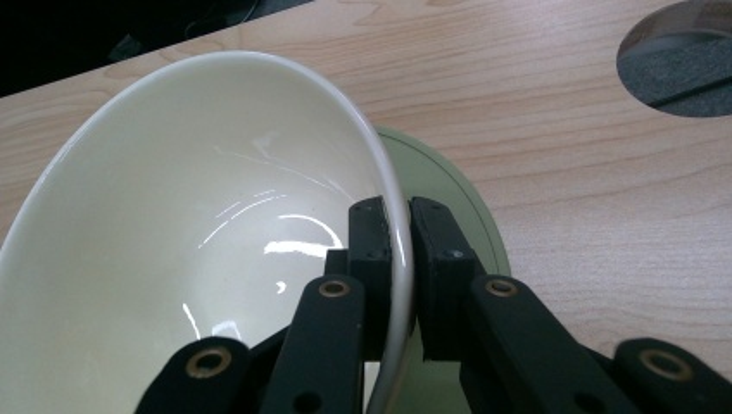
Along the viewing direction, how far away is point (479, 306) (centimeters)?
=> 6.6 centimeters
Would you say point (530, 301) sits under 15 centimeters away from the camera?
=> yes
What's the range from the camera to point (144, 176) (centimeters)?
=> 17.0 centimeters
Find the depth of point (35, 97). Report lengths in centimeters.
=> 30.2 centimeters
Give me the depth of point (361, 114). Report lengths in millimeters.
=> 96 millimeters
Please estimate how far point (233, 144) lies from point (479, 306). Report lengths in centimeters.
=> 14.0 centimeters
